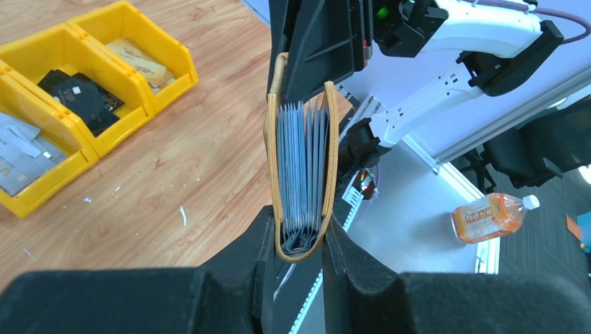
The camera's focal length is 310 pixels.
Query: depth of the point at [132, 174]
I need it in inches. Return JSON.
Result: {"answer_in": 19.9}
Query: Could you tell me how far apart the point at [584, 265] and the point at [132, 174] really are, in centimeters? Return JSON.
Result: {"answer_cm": 396.0}
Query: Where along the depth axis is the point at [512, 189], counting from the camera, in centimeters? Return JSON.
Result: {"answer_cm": 269.6}
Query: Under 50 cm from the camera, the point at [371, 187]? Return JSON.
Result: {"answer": false}
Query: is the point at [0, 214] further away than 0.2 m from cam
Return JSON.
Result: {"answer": true}
